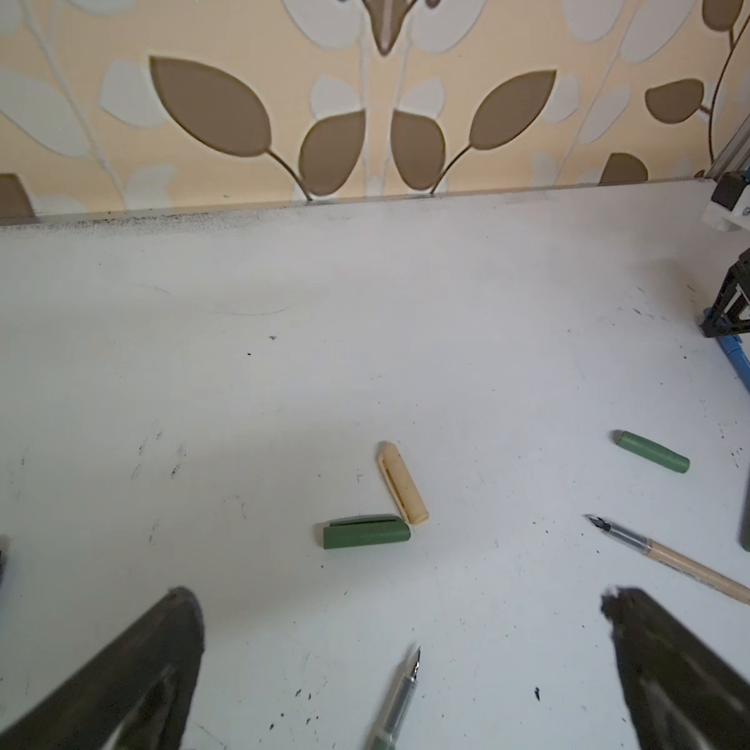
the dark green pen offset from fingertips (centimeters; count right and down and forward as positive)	-0.5, 17.0, 7.3
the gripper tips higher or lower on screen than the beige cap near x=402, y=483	lower
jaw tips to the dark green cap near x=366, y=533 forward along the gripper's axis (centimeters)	14.3
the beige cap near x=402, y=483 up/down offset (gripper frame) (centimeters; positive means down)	11.3
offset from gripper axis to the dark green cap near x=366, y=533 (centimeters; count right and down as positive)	-2.6, 12.5
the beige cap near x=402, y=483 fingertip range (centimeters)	20.9
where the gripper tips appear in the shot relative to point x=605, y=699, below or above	above
